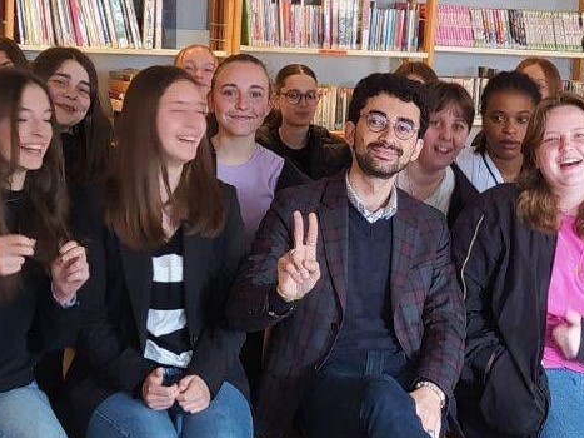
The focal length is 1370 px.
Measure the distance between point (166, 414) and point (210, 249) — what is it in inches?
15.7

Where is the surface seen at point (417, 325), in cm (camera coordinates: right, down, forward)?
(29, 25, 320)

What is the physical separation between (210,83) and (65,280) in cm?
192

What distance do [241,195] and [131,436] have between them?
3.76 feet

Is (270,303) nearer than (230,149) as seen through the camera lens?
Yes

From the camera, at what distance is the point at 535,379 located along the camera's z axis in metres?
3.17

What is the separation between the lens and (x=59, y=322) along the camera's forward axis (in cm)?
298

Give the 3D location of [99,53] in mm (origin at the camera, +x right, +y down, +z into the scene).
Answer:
(-835, -718, 5948)

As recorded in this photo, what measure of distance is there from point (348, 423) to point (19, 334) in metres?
0.74

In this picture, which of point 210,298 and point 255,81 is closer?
point 210,298

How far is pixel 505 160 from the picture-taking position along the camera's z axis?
4129 mm

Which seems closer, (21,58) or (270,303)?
(270,303)

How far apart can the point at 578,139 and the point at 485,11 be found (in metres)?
3.61

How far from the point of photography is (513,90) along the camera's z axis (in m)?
4.11

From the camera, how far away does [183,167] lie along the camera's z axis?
3162mm

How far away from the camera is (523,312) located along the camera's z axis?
324 cm

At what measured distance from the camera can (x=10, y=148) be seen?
118 inches

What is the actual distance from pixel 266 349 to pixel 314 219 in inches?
15.7

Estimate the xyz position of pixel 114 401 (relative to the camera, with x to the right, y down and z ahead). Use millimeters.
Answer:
(-381, 390, 2945)

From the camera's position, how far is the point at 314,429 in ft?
9.93

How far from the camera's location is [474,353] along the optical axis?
324 cm

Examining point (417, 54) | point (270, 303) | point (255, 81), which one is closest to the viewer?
point (270, 303)

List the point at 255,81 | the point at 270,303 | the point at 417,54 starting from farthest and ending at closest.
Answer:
1. the point at 417,54
2. the point at 255,81
3. the point at 270,303
